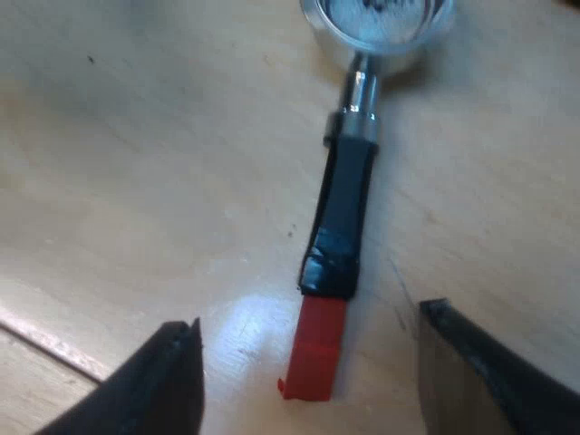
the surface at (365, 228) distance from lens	27.5 centimetres
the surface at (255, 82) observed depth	28.6 centimetres
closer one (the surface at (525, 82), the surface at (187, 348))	the surface at (187, 348)
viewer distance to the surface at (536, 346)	26.6 centimetres
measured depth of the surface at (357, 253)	24.7 centimetres
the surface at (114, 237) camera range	27.3 centimetres
